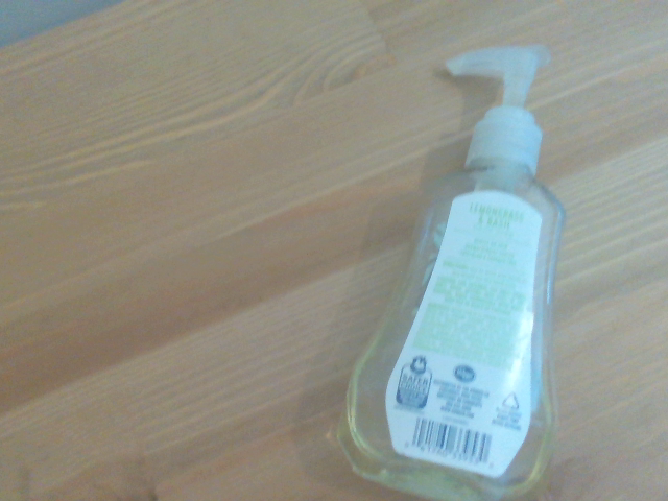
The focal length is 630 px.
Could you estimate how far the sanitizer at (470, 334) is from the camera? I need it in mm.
214 mm

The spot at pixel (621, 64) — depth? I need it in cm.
28.2 cm

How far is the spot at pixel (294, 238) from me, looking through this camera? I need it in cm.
26.7 cm

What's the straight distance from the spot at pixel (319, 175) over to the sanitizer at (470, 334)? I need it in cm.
10.1 cm

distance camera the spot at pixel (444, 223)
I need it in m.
0.231 m

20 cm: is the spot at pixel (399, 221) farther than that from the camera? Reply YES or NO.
YES

